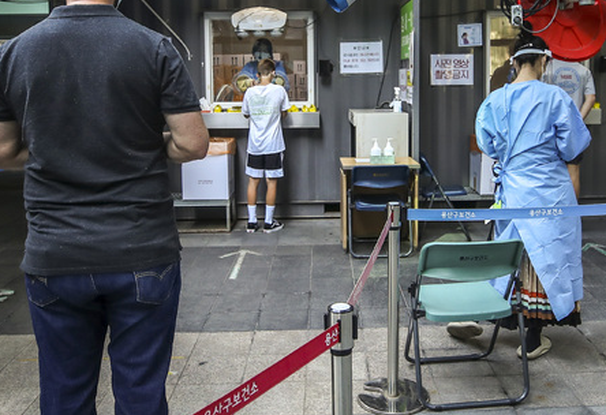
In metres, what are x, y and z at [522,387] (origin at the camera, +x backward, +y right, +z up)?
(-4.40, 1.17, -0.96)

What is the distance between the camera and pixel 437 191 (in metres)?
9.22

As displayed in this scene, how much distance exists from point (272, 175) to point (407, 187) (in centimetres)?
173

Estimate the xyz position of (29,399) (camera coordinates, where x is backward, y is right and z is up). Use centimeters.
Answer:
(-427, -147, -103)

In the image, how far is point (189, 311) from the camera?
5.99 m

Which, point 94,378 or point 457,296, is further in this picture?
point 457,296

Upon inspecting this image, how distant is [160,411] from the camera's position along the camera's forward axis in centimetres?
266

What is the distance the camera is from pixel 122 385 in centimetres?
263

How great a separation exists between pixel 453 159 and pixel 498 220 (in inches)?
196

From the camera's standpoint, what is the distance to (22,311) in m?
5.99

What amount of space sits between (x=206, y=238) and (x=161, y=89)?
6.38 meters

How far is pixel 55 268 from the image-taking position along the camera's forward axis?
2465 millimetres

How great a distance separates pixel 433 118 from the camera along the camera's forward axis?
386 inches

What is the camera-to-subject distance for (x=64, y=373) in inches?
103

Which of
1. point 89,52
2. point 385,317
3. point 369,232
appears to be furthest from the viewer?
point 369,232

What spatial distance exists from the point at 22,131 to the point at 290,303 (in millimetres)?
3839

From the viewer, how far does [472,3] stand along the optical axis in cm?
963

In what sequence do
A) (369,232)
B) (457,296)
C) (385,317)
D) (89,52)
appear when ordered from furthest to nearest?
(369,232), (385,317), (457,296), (89,52)

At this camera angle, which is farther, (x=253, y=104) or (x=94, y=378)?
(x=253, y=104)

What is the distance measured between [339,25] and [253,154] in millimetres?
1906

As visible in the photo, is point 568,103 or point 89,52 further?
point 568,103

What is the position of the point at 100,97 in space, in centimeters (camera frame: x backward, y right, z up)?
(-242, -61, 33)

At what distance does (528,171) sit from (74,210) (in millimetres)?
3010
